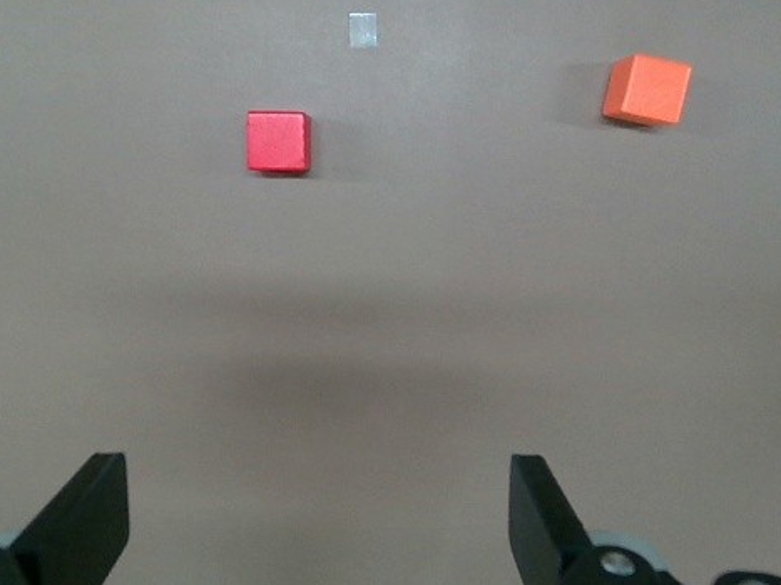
If I put my fingers on the right side of the orange block at (648, 84), from the camera's view, are they between the orange block at (648, 84) and the red block at (280, 134)?
Answer:
no
If someone blew on the orange block at (648, 84) from the side facing the middle of the photo, which way would it drift in the image, left or right?
Answer:
right
